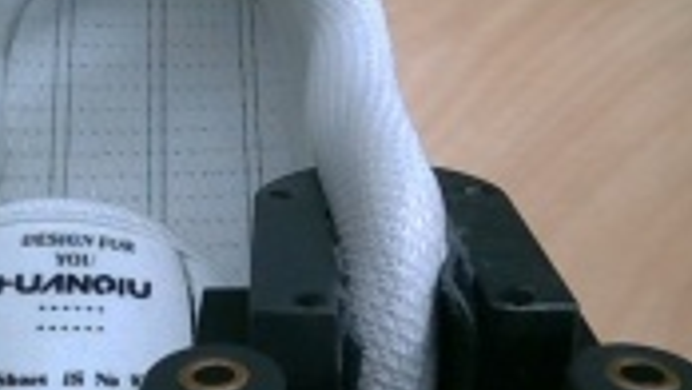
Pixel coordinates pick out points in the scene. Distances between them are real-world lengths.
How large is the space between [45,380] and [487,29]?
0.26 meters

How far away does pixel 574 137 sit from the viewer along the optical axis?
12.64 inches

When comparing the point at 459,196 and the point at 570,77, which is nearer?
the point at 459,196

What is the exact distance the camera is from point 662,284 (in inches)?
12.12

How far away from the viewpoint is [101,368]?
93 millimetres

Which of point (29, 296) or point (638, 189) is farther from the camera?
point (638, 189)

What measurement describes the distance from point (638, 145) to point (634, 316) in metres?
0.07

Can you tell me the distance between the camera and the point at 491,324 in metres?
0.08

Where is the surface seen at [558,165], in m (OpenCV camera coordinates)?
(0.074, -0.010, 0.310)

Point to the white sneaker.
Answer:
(101,113)

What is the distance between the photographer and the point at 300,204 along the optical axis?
9.9 centimetres

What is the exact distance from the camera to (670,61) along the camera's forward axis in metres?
0.37

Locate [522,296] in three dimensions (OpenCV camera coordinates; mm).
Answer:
(16, 9, 81)

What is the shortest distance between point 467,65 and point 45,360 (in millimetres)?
241

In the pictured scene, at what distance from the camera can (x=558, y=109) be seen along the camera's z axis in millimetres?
323

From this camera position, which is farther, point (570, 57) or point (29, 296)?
point (570, 57)

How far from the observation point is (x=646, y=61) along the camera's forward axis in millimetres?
359
